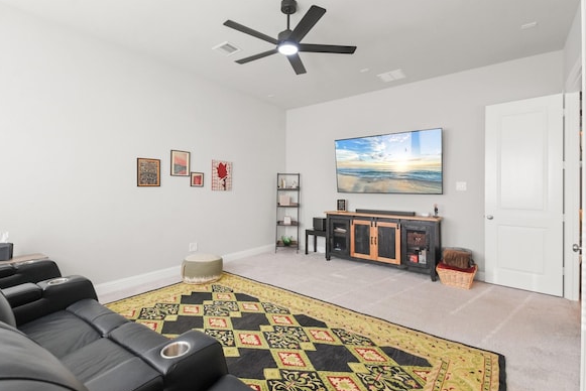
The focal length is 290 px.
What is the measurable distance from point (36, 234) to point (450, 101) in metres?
5.62

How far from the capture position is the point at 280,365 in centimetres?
214

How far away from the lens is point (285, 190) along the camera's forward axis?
621 centimetres

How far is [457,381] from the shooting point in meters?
2.02

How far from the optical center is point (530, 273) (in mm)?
3777

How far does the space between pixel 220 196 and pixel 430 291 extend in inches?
135

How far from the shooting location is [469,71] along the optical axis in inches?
171

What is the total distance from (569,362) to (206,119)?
490cm

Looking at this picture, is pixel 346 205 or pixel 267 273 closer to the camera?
pixel 267 273

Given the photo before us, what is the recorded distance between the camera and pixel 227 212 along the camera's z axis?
509cm

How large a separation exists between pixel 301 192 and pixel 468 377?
451cm

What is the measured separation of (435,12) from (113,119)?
383cm

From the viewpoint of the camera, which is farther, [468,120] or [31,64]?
[468,120]

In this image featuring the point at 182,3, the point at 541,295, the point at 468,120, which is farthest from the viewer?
the point at 468,120

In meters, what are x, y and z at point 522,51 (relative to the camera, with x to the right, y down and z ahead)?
(2.91, -1.83, 3.79)

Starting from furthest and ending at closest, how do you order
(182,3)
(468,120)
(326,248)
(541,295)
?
(326,248)
(468,120)
(541,295)
(182,3)

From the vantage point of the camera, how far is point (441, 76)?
15.0ft

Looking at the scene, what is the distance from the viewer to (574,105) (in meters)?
3.44

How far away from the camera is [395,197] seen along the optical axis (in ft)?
16.6

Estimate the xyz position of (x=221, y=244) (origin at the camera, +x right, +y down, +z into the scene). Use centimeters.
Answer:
(-123, 83, 497)

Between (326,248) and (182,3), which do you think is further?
(326,248)

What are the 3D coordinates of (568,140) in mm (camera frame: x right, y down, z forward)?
(3203, -643, 3510)

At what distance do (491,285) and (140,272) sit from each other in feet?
15.3
